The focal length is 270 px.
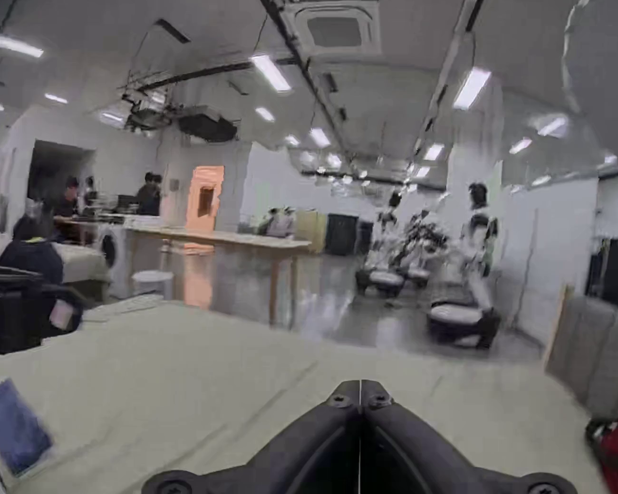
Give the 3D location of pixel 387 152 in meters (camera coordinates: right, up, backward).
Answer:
(2.462, 3.149, -8.277)

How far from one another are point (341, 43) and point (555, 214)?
10.682 feet

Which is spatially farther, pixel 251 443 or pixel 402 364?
pixel 402 364

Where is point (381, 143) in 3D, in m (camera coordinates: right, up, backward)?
(2.286, 3.474, -8.279)

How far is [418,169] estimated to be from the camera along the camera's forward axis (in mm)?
7909

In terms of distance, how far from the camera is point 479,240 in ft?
6.586

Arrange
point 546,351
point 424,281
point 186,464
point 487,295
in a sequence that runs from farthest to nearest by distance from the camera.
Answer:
point 424,281
point 487,295
point 546,351
point 186,464

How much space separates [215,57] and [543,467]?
8102 mm

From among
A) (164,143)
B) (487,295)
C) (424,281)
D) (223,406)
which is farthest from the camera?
(164,143)

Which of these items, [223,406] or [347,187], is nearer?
[223,406]

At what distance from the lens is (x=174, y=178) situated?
755.5 centimetres

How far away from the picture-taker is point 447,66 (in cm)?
373.6

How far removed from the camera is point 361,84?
6.665 metres

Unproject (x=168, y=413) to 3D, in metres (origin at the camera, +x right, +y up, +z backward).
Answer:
(-0.343, -0.363, -0.493)

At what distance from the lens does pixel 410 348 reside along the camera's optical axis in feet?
6.749

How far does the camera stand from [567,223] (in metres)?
1.808

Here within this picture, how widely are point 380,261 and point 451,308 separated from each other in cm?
172.5

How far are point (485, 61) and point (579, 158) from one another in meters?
4.951

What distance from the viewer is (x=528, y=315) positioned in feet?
7.514

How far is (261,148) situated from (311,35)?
199.70 inches

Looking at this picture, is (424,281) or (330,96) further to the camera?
(330,96)

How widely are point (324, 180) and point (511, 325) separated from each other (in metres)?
6.935

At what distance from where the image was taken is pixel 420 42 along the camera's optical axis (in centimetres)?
432.2
